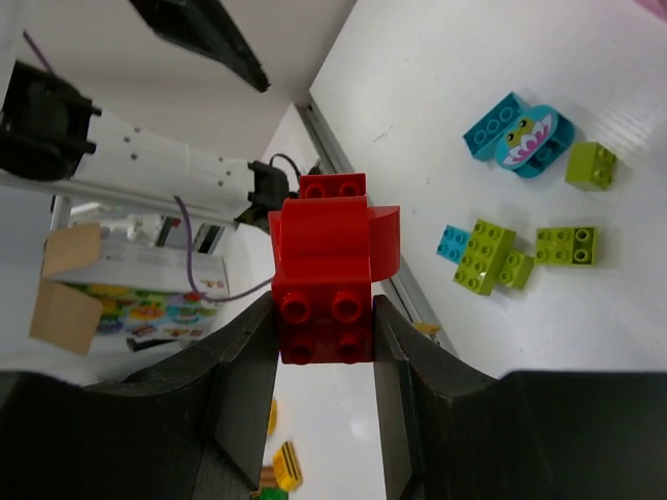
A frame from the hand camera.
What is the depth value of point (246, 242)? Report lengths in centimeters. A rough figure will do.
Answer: About 90cm.
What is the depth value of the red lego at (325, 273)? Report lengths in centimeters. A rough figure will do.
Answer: About 13cm.
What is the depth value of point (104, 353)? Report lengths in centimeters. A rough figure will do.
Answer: About 225cm.
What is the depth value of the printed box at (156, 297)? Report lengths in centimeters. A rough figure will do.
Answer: About 84cm.
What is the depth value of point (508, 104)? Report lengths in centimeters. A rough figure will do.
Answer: About 39cm.
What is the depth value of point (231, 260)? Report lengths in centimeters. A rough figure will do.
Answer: About 95cm.
